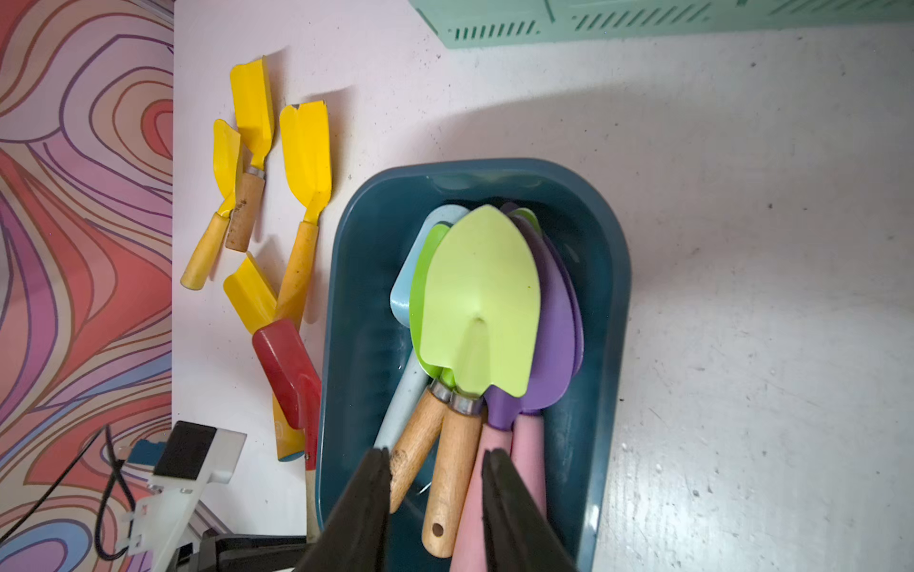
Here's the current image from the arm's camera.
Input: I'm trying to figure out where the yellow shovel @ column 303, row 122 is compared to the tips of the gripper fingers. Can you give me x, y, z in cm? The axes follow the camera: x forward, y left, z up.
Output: (20.1, 12.9, 19.1)
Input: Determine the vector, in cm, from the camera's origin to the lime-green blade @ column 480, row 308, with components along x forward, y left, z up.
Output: (18.5, -2.2, -1.3)
